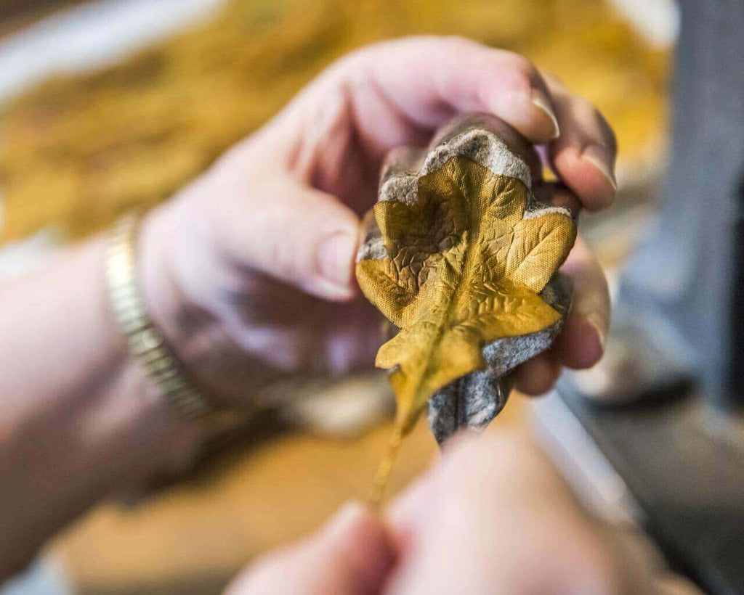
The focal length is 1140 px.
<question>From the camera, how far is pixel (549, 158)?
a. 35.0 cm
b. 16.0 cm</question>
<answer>a</answer>
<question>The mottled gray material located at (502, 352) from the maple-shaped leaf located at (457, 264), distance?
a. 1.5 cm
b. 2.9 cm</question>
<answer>b</answer>
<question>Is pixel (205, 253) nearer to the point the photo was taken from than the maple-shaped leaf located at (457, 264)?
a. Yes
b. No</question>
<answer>b</answer>
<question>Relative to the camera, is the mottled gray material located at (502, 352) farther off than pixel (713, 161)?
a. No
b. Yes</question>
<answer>a</answer>
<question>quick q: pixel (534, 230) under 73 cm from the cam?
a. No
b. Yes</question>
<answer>b</answer>
